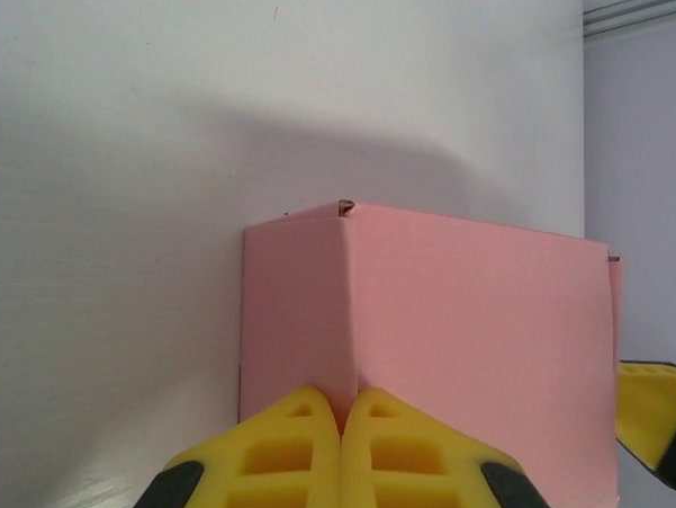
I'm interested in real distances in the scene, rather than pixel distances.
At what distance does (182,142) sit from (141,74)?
1.7 cm

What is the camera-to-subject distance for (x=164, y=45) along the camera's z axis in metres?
0.100

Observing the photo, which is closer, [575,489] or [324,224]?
[324,224]

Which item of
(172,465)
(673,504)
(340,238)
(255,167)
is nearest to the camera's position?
(172,465)

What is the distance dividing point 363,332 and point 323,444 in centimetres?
2.9

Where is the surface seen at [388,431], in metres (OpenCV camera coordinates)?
(0.008, 0.029, 0.073)

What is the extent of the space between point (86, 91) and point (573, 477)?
0.196 meters

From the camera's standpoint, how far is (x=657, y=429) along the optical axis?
246 millimetres

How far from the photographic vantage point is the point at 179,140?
0.103m

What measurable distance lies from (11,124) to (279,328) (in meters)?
0.067

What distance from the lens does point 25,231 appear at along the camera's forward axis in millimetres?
79

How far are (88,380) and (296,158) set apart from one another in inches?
3.23

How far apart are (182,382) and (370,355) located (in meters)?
0.046

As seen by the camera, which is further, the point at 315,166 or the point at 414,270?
the point at 315,166

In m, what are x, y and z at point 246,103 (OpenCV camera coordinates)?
(-0.025, -0.041, 0.120)

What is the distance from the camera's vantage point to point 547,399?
0.494 feet

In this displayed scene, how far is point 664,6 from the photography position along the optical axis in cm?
64.0

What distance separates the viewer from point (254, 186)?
0.402 ft

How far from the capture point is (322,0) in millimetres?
146

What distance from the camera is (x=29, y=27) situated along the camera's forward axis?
79 mm

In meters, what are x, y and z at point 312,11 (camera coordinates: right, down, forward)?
(-0.008, -0.079, 0.142)

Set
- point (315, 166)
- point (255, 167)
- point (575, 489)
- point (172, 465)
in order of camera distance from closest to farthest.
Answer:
point (172, 465) → point (255, 167) → point (315, 166) → point (575, 489)

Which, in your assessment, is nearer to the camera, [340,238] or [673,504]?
[340,238]
